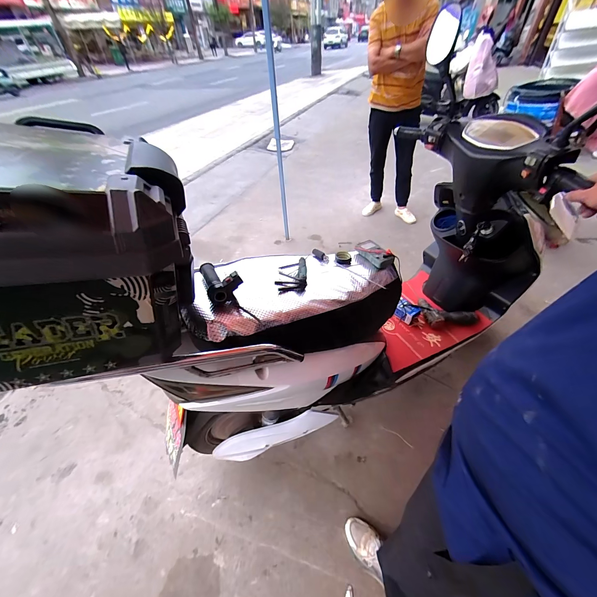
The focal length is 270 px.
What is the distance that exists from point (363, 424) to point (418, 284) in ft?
2.244

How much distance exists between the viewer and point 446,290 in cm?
110.4

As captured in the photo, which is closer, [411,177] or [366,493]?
[366,493]

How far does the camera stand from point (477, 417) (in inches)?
11.35

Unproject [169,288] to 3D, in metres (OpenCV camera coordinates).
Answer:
(-0.181, -0.015, 0.373)

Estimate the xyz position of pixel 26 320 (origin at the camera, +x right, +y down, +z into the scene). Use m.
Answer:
(-0.306, 0.024, 0.299)

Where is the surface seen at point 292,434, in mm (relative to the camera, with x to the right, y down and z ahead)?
(-21, 454, 889)

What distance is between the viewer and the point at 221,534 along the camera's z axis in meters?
0.934

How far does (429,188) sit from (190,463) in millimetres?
2512

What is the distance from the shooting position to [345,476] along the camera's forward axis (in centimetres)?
105.3

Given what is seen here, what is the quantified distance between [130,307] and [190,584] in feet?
3.413

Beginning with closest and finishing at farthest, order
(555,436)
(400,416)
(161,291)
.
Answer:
1. (555,436)
2. (161,291)
3. (400,416)

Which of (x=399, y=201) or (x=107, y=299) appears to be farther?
(x=399, y=201)

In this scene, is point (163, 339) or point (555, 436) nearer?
point (555, 436)

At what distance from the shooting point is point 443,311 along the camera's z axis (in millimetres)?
1102

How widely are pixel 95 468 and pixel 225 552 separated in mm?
596

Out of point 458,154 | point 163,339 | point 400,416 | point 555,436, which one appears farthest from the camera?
point 400,416

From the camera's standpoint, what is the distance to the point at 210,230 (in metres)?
2.234

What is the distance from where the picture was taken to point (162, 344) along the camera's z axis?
0.401 meters

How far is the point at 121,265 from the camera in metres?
0.298

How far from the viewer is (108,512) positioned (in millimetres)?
976

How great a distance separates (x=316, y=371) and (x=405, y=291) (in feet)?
2.513

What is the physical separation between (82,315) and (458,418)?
48.1 centimetres
